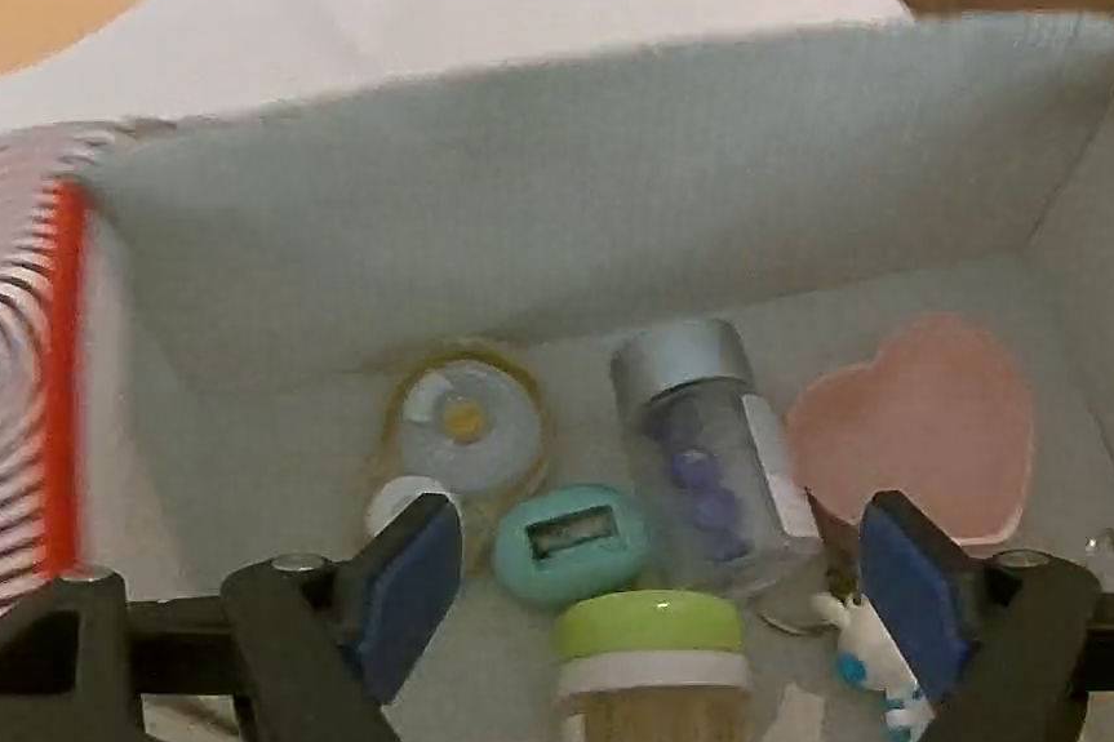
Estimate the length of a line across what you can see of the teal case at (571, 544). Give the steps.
True size ≈ 4.0 cm
Edges: (494, 573), (641, 518)
Size in the image = √((641 − 494)² + (573 − 518)²) = 157 px
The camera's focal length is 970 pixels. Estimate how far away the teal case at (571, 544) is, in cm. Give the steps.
Distance from the camera = focal length × true size ÷ size in the image = 970 × 4.0 ÷ 157 = 24.7 cm
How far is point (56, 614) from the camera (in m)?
0.081
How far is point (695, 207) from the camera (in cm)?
25.5
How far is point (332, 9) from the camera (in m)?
0.364
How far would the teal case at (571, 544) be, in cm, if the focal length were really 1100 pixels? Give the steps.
Distance from the camera = focal length × true size ÷ size in the image = 1100 × 4.0 ÷ 157 = 28.0 cm
